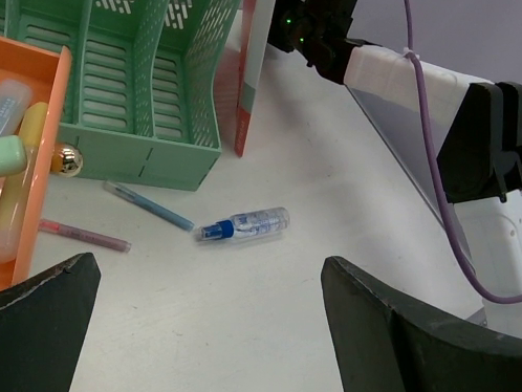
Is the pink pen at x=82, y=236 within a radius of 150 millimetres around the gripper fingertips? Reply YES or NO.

NO

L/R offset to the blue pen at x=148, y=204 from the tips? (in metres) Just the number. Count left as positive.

0.088

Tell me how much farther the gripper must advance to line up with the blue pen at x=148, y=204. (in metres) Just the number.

0.251

